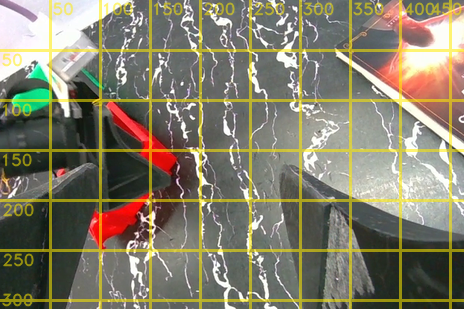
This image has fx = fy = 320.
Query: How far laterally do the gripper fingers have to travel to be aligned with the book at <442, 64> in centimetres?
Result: right 26.5 cm
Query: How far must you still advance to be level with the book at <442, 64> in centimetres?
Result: 19.0 cm
